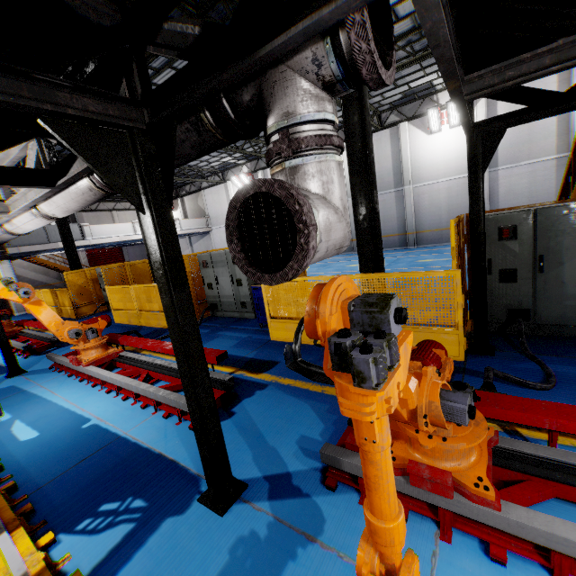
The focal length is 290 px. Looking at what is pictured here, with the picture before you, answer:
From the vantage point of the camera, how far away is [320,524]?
8.07ft

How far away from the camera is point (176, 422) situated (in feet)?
13.9

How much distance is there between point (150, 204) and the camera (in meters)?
2.25

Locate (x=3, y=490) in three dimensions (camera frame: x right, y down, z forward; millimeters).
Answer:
(-3317, 2353, 3354)

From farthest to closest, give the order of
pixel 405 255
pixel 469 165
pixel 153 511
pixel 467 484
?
pixel 405 255 → pixel 469 165 → pixel 153 511 → pixel 467 484

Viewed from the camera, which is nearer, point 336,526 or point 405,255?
point 336,526

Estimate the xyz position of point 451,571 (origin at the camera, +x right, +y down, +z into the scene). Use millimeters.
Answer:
(1134, 1971, 1999)

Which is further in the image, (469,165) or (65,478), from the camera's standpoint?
(469,165)

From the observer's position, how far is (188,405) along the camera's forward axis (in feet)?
8.75

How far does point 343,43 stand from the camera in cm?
146

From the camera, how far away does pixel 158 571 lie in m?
2.30

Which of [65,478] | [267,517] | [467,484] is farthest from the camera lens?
[65,478]

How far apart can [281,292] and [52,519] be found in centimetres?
473

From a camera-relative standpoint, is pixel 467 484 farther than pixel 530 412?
No

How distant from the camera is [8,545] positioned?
2.44 m

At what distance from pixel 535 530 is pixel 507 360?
320 centimetres

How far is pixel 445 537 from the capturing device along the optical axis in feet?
7.19

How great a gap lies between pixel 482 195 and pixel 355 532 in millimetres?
4528

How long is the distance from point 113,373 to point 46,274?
31494 mm

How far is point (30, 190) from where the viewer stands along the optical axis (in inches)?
152

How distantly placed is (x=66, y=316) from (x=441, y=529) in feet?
57.7

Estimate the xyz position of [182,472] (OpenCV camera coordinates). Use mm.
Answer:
(-1205, 2097, 3281)

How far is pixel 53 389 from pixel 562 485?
8124mm
